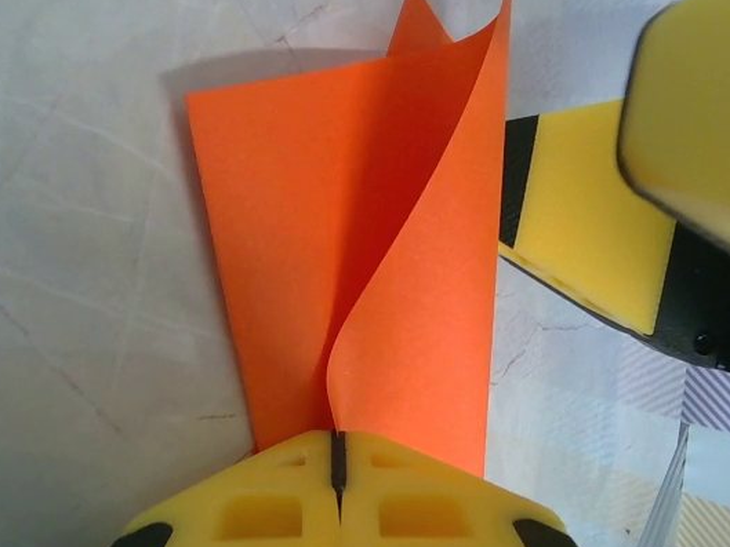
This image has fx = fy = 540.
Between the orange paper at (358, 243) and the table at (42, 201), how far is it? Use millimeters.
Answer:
Roughly 48 mm in a straight line.
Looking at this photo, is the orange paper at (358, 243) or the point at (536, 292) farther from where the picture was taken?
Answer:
That's the point at (536, 292).
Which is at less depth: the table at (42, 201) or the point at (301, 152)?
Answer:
The table at (42, 201), it seems.
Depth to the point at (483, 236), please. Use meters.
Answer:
Looks like 0.104 m.
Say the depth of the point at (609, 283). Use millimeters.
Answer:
124 mm from the camera.
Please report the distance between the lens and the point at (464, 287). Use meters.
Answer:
Close to 0.103 m.
